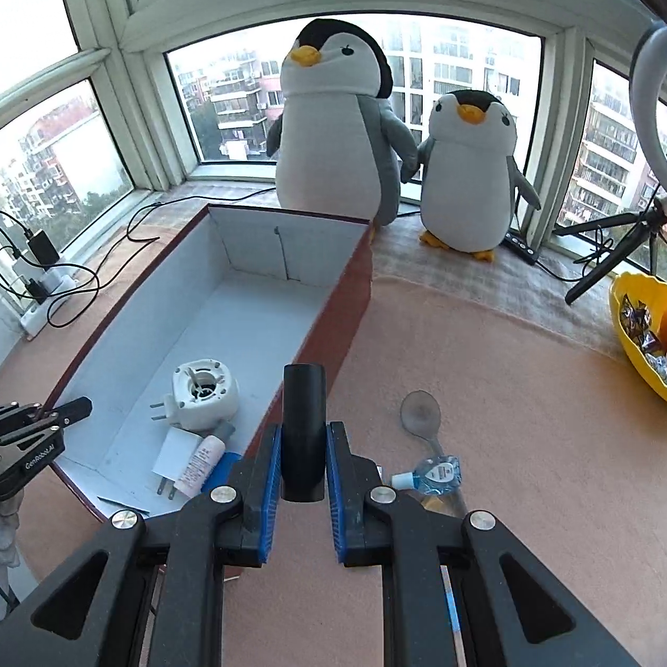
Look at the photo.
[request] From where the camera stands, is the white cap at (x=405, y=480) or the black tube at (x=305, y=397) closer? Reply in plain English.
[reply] Comparing the white cap at (x=405, y=480) with the black tube at (x=305, y=397), the nearer to the camera is the black tube.
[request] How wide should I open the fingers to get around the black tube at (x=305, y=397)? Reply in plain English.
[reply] In reality, the black tube at (x=305, y=397) is 1.6 centimeters wide.
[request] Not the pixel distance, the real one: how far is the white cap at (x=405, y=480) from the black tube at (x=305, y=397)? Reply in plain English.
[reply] Straight-line distance, the white cap at (x=405, y=480) to the black tube at (x=305, y=397): 16.5 centimeters.
